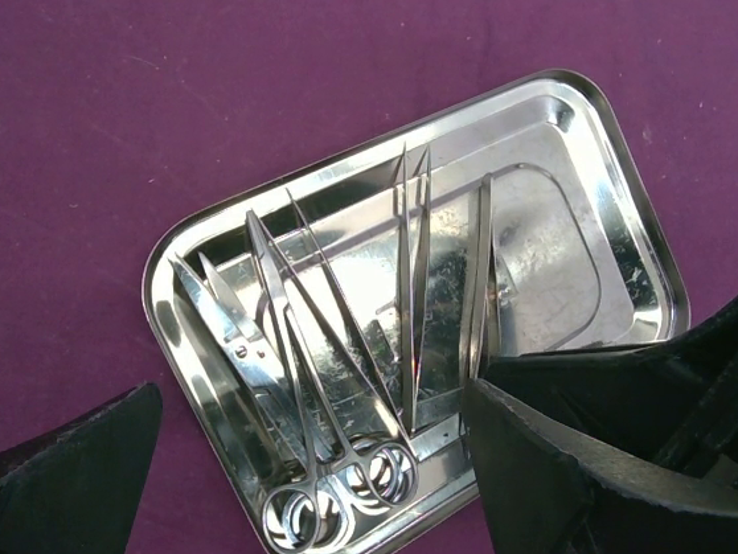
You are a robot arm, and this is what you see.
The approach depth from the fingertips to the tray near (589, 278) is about 10.4 cm.
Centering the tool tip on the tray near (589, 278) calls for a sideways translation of 13.7 cm to the right.
